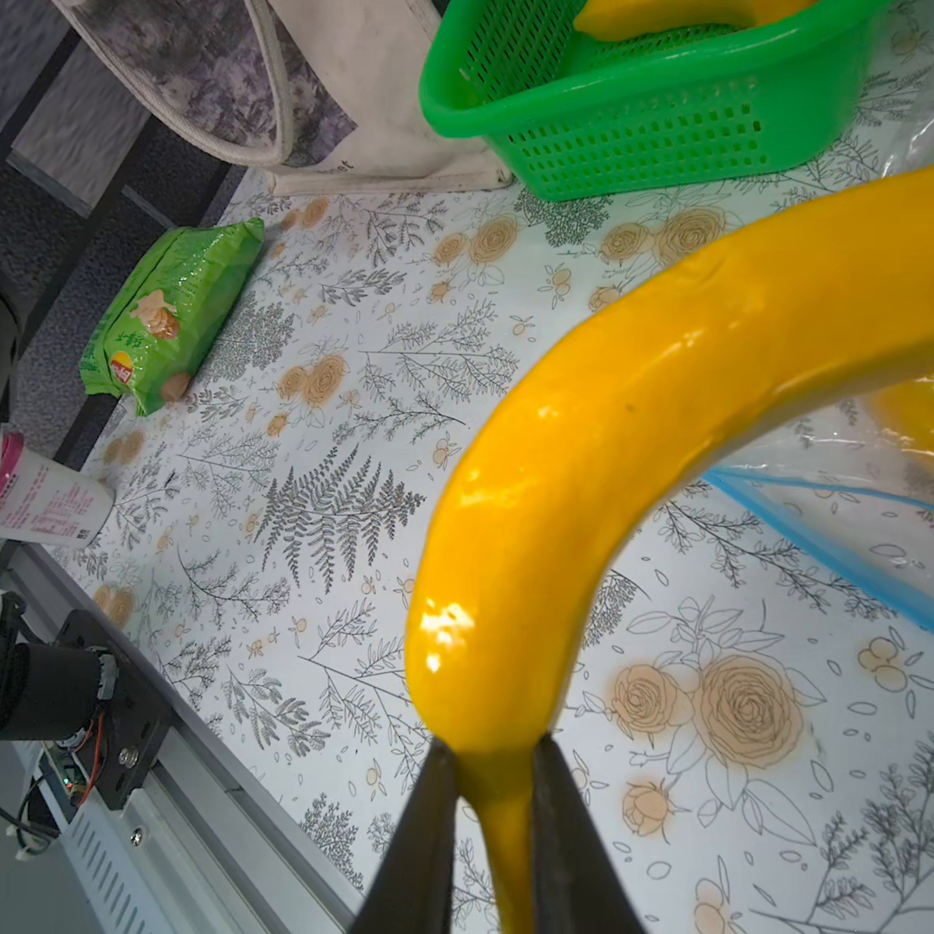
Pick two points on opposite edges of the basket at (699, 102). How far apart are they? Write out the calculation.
Physical span ≈ 22.8 cm
Edges: (420, 100), (858, 100)
Span in the image = 858 - 420 = 438 px
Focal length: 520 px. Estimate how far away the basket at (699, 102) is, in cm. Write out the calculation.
Depth = focal length * physical span / span in the image = 520 * 22.8 / 438 = 27.1 cm
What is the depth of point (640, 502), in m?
0.086
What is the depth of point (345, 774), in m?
0.291
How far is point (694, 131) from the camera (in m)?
0.268
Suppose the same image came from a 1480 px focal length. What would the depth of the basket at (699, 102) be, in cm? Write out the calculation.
Depth = focal length * physical span / span in the image = 1480 * 22.8 / 438 = 77.0 cm
